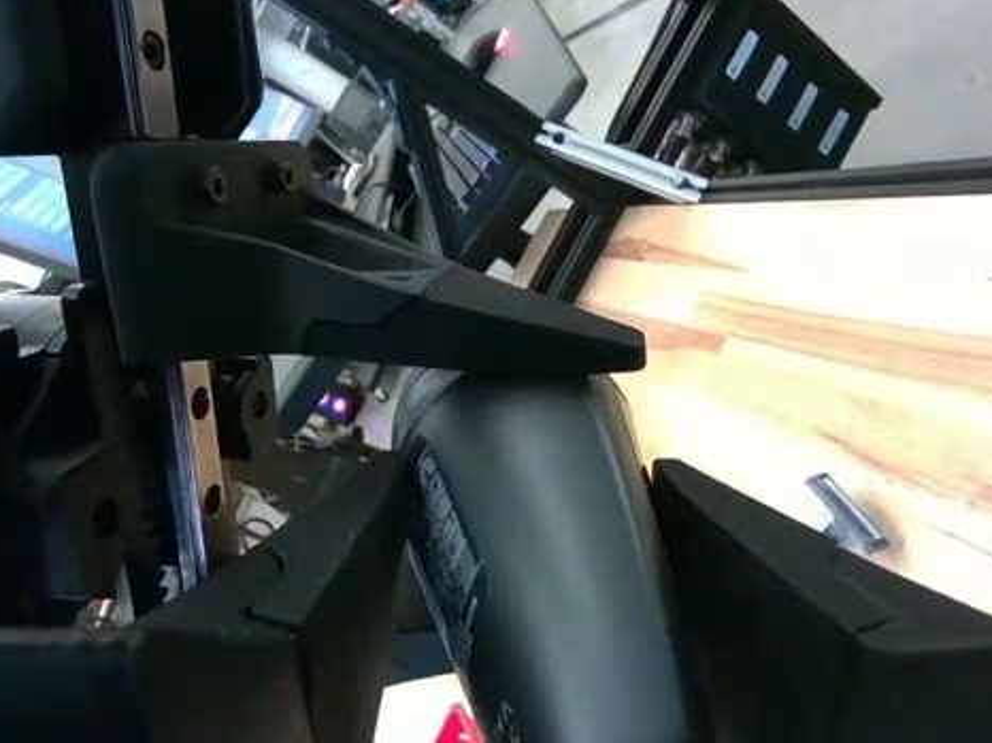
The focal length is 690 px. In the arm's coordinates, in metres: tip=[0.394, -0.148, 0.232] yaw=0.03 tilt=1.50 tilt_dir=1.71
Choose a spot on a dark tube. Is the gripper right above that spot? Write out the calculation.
Dark tube: pixel (524, 552)
Spot straight below the gripper: (529, 487)
Error right in the picture ≈ 0.007 m
Error up in the picture ≈ -0.026 m
Picture right, in the arm's axes = (cos(yaw), sin(yaw)) = (cos(0.03), sin(0.03)) = (1.000, 0.030)
Picture up, in the arm's axes = (-sin(yaw), cos(yaw)) = (-0.030, 1.000)
Move = error right · picture right + error up · picture up = 0.007 · (1.000, 0.030) + (-0.026) · (-0.030, 1.000) = (0.008, -0.026) m
New position = tip + move = (0.394, -0.148) + (0.008, -0.026) = (0.402, -0.174) m
Distance to move = √(0.008² + (-0.026)²) = 0.027 m
Lined up (within 0.02 m)? 0.027 ≥ 0.02, so no
